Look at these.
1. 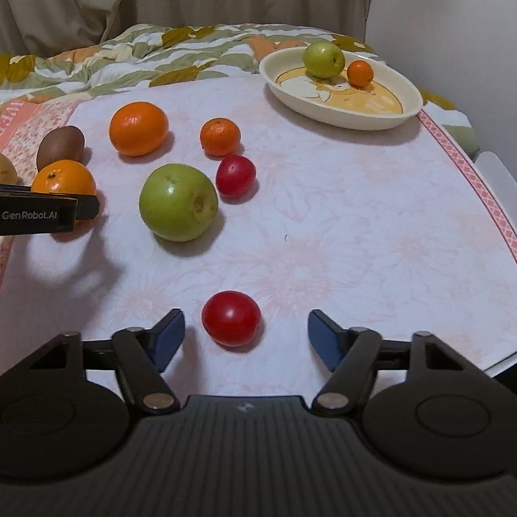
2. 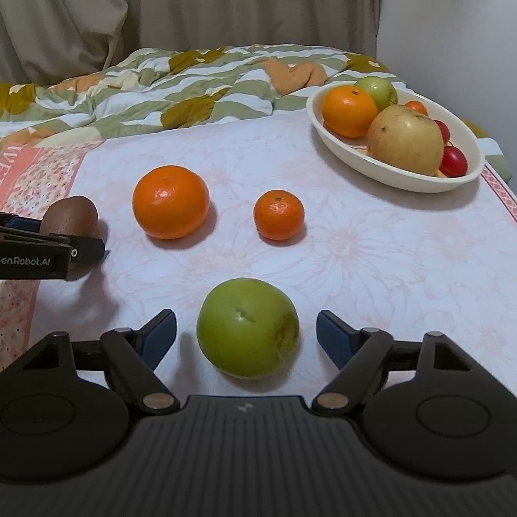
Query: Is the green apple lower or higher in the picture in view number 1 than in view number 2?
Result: Higher
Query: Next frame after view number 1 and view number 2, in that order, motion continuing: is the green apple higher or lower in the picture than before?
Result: Lower
